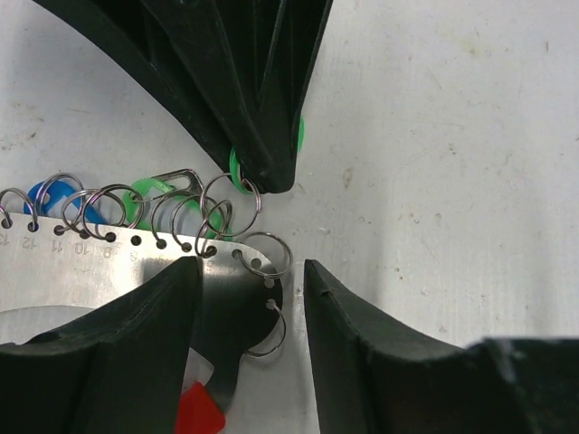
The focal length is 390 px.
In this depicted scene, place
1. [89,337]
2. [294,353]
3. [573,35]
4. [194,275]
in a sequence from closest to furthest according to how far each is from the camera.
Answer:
[89,337] < [194,275] < [294,353] < [573,35]

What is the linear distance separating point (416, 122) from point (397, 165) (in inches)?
0.97

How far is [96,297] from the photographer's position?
0.152m

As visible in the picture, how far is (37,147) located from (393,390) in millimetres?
172

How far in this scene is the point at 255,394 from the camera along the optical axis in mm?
158

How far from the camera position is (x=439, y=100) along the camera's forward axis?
0.645ft

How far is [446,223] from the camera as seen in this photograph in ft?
0.610

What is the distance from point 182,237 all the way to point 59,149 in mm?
67

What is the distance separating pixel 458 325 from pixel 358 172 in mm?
81

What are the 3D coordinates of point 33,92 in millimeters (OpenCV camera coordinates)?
(-112, -55, 164)

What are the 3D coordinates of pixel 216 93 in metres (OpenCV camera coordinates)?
(-0.020, -0.034, 0.107)

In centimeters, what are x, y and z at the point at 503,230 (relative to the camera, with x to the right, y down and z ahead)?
(10.0, 0.6, 19.0)

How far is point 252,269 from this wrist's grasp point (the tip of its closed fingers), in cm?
1.2

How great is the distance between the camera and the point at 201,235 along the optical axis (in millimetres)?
164

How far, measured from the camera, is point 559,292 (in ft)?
0.622

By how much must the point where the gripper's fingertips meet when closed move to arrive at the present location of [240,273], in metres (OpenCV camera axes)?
(-0.005, 0.004, 0.011)

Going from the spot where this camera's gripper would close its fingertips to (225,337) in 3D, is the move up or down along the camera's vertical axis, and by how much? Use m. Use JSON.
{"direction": "down", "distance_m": 0.030}

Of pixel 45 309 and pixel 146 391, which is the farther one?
pixel 45 309

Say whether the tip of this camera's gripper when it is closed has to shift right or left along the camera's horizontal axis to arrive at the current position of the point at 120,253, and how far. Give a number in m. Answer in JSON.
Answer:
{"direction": "left", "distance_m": 0.051}

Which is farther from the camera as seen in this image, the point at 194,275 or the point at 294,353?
the point at 294,353

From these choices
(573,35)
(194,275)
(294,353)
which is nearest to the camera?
(194,275)

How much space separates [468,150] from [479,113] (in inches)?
0.83

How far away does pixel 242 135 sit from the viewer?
0.388ft

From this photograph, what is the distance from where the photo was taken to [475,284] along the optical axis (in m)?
0.183

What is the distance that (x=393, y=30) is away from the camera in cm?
20.0

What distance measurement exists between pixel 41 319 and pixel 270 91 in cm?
12.6
